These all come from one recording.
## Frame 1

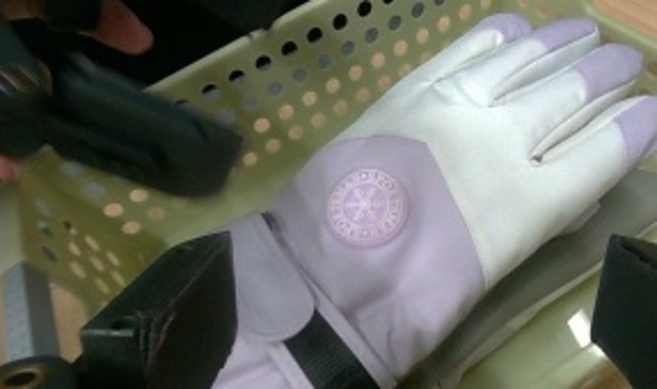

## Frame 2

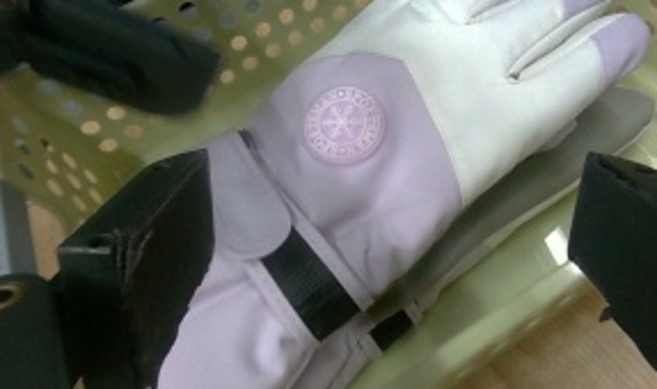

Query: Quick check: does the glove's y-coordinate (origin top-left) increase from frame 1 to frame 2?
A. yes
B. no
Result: B
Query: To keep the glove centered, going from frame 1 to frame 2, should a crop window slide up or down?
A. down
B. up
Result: B
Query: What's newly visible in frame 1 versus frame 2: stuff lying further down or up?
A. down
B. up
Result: B
